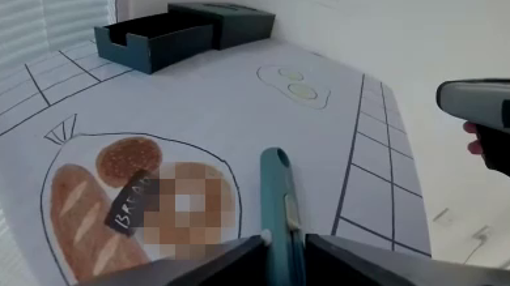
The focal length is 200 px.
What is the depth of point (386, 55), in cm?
43.5
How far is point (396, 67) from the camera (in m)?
0.44
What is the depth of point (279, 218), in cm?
10.6
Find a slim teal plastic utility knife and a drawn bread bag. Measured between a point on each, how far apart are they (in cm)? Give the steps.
Slim teal plastic utility knife: at (275, 196), depth ≈ 11.6 cm
Drawn bread bag: at (107, 204), depth ≈ 9.9 cm
Difference across the image ≈ 10.7 cm
Depth difference = 11.6 - 9.9 = 1.7 cm
Straight-line distance = √(difference across the image² + depth difference²) = √(10.7² + 1.7²) = 10.8 cm
